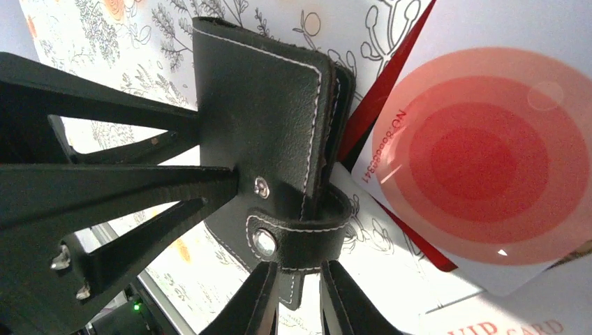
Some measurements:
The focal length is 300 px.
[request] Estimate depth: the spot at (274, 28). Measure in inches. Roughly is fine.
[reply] 4 in
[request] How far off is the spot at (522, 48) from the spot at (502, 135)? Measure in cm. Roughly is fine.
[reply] 2 cm
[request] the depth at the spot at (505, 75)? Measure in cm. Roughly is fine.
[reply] 6 cm
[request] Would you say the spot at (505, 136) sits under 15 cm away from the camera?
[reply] yep
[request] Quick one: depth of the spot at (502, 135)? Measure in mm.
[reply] 68 mm
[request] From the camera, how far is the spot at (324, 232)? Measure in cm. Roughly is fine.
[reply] 9 cm
